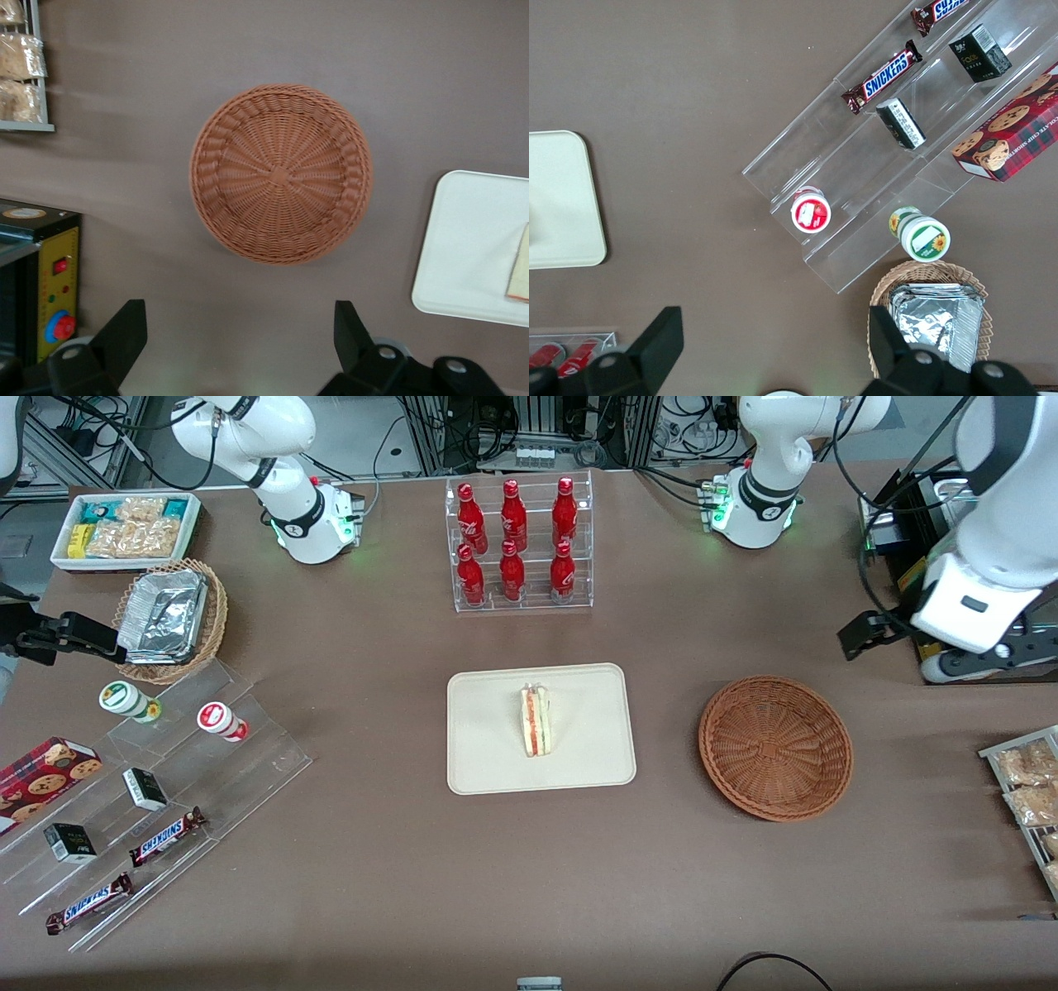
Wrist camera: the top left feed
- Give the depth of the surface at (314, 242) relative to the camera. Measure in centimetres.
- roughly 55 centimetres
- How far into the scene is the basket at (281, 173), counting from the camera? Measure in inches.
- roughly 22 inches
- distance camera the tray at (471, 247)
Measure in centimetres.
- roughly 56 centimetres
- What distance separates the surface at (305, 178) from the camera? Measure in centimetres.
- roughly 55 centimetres
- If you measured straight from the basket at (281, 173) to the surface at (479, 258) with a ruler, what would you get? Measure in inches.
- roughly 15 inches
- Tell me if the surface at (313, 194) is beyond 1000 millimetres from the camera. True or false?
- false
